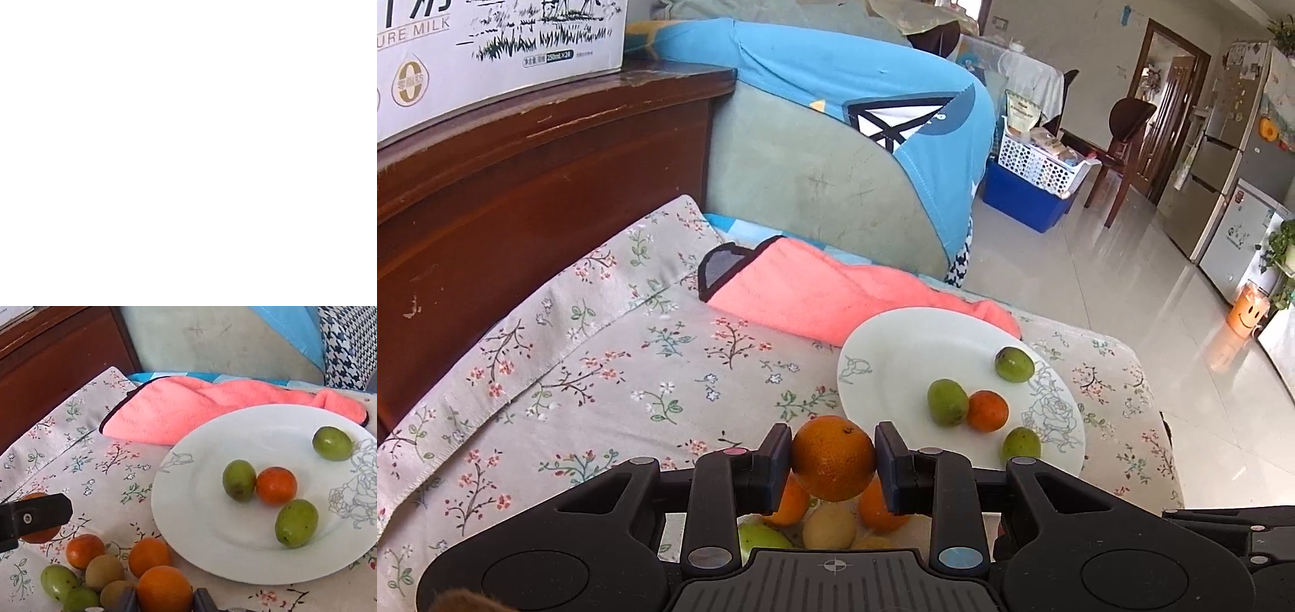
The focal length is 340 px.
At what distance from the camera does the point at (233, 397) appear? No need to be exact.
around 15 in
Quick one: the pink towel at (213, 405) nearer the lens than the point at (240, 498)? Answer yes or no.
no
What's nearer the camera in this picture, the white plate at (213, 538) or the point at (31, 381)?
the white plate at (213, 538)
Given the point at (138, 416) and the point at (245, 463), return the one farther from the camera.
the point at (138, 416)
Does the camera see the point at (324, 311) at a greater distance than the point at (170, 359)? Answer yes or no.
no
